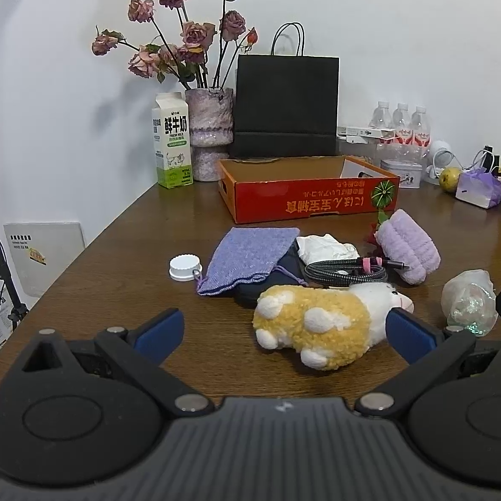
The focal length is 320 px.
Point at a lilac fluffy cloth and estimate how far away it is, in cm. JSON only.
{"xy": [409, 248], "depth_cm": 35.2}
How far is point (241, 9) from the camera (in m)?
0.716
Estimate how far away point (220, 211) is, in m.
0.591
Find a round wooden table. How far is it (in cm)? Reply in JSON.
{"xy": [116, 242], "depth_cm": 45.5}
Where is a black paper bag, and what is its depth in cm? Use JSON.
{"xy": [286, 106], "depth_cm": 73.7}
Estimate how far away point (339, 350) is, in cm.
21.2
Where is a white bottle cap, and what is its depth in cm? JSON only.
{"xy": [185, 267], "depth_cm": 36.2}
